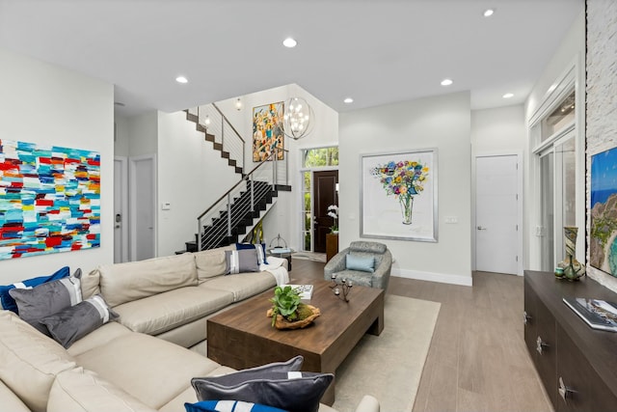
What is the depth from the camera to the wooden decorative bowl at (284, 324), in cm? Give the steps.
Edge pixels: (268, 318), (320, 311)
Physical span across the view ≈ 38.0 cm
Apparent span = √((320 − 268)² + (318 − 311)²) = 52 px
Focal length ≈ 280 px
Depth = focal length × physical span / apparent span = 280 × 38.0 / 52 = 204.6 cm
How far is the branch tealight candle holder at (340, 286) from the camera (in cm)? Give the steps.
Edge pixels: (345, 277), (345, 302)
Physical span across the view ≈ 23.6 cm
Apparent span = 302 − 277 = 25 px
Depth = focal length × physical span / apparent span = 280 × 23.6 / 25 = 264.3 cm
